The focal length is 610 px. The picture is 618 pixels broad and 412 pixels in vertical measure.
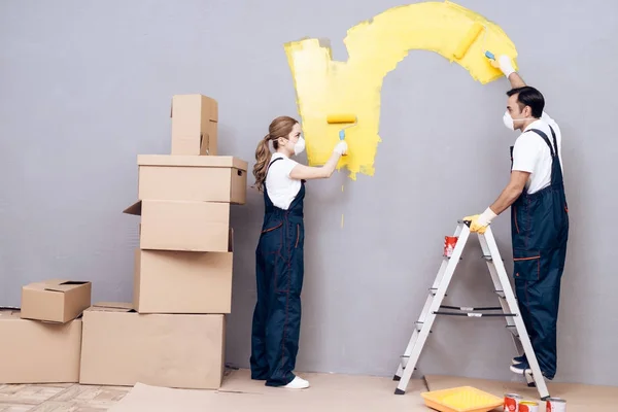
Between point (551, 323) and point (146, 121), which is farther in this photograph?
point (146, 121)

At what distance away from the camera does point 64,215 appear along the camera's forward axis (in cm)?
311

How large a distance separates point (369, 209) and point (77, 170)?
58.4 inches

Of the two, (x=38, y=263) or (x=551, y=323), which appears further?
(x=38, y=263)

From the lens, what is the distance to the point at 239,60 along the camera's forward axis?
305 centimetres

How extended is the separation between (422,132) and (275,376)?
133cm

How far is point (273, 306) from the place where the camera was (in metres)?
2.71

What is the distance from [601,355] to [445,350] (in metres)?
0.72

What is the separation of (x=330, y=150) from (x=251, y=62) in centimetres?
59

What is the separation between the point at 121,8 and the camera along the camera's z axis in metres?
3.11

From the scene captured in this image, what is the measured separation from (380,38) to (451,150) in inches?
25.4

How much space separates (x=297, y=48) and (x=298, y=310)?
127cm

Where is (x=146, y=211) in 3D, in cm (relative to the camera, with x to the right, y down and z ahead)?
(-67, 2, 255)

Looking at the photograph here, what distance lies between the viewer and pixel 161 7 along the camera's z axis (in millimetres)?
3094

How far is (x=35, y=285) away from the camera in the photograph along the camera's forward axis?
272 cm

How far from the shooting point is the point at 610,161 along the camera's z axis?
2.88 m

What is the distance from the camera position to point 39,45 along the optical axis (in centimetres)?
314

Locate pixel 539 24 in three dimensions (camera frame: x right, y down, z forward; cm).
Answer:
(109, -86, 292)

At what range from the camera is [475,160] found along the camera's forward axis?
2.94m

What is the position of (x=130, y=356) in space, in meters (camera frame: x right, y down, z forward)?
(-0.77, 0.65, 2.64)

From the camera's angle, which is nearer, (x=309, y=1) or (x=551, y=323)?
(x=551, y=323)
